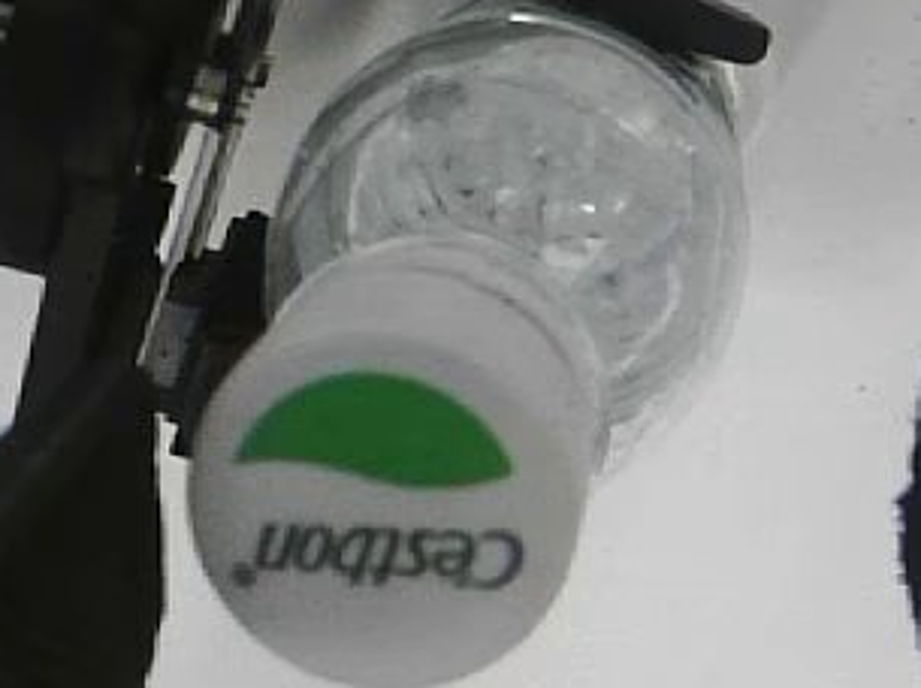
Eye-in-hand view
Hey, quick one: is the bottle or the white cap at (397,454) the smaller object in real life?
white cap
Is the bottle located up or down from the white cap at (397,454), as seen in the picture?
up
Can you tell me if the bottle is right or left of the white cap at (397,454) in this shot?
right
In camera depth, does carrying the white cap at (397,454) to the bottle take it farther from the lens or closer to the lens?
farther
